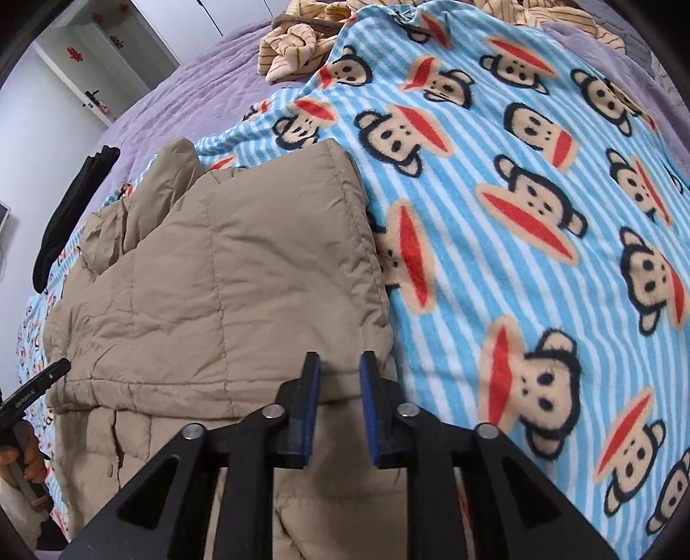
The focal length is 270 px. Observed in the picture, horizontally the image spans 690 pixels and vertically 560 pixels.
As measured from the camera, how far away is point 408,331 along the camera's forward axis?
154 millimetres

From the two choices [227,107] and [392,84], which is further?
[227,107]

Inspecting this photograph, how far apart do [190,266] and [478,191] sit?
0.205 meters

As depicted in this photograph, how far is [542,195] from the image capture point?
137mm

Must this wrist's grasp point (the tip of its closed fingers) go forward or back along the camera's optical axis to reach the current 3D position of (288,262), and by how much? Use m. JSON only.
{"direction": "forward", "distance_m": 0.029}

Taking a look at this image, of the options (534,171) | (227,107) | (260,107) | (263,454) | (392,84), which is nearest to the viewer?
(263,454)

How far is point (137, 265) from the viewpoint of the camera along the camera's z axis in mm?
191

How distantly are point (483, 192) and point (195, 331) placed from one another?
0.689 ft

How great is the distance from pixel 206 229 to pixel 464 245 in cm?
17.5

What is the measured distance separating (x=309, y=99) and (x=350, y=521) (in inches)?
14.07

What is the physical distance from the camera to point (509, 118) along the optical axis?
6.44 inches

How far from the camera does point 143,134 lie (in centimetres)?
44.9

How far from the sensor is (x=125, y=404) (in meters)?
0.155

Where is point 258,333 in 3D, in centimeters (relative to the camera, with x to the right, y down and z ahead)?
(-4.6, 2.3, 15.0)

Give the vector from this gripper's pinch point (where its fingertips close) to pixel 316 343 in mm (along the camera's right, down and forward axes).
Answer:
(-12, -10, 8)

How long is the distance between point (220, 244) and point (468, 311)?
0.161m

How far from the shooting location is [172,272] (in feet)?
0.552

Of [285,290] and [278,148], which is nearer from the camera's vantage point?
[285,290]

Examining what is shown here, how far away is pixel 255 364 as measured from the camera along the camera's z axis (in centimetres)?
14.4

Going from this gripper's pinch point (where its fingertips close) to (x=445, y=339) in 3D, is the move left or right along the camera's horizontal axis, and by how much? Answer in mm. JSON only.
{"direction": "right", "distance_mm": 61}

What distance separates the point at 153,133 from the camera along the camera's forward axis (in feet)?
1.415

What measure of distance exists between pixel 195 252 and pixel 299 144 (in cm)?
14.8

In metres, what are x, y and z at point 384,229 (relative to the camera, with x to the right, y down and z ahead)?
(0.032, -0.045, 0.177)

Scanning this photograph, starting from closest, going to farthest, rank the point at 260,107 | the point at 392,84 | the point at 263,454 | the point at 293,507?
the point at 263,454, the point at 293,507, the point at 392,84, the point at 260,107

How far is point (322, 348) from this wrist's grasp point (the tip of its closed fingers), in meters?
0.013

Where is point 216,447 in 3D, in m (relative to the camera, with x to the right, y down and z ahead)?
(-0.038, 0.047, 0.066)

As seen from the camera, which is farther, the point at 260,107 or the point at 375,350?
the point at 260,107
